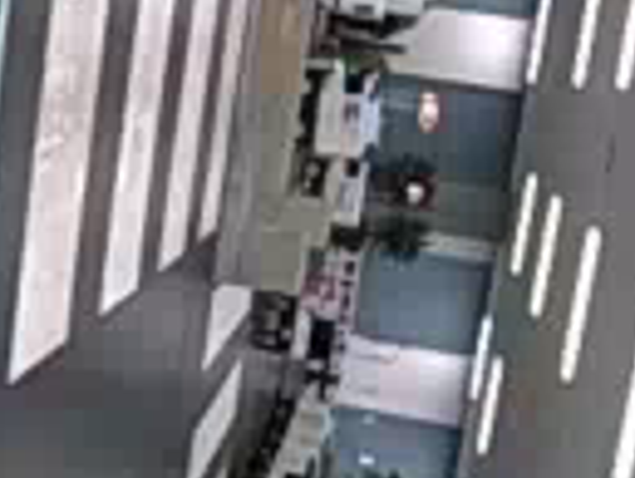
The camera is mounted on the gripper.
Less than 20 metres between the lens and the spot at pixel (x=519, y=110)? Yes.
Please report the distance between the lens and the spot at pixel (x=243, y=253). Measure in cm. 681.2 centimetres.
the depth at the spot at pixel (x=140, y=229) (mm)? 4565 millimetres.
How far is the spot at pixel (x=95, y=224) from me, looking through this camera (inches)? 152.3 inches.
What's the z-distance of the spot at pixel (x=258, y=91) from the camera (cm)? 687.7 centimetres.
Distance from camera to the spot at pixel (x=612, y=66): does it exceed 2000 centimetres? No.
